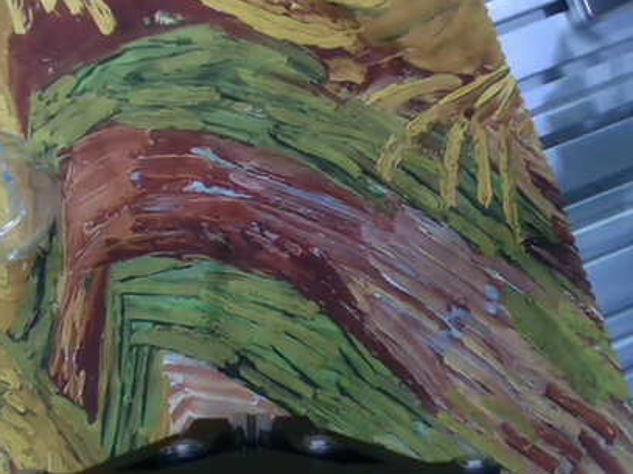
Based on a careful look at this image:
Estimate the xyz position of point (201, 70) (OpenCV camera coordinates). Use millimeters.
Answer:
(-72, -104, 436)

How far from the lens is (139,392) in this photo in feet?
1.436

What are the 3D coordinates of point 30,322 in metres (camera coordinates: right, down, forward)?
(-0.178, 0.053, 0.427)

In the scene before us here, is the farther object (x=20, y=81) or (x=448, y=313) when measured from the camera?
(x=448, y=313)

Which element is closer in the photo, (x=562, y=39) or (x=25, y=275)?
(x=25, y=275)

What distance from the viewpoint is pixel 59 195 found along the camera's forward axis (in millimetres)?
426

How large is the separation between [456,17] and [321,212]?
0.151 m

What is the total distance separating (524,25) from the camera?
46.6cm

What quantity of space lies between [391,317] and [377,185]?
0.282 ft

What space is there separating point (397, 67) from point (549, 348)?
0.685 feet

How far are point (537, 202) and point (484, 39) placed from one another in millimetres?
111

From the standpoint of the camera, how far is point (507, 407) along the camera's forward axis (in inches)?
18.61

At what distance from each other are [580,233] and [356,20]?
20.2 centimetres

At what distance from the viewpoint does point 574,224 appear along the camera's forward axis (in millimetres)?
477

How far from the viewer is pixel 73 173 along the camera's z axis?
0.427 metres

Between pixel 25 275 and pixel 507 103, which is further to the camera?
pixel 507 103

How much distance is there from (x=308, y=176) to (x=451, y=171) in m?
0.093

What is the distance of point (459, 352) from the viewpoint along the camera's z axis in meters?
0.466

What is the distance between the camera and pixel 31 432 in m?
0.430

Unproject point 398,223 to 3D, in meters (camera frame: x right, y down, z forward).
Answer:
(0.053, -0.009, 0.457)

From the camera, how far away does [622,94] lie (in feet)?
1.566
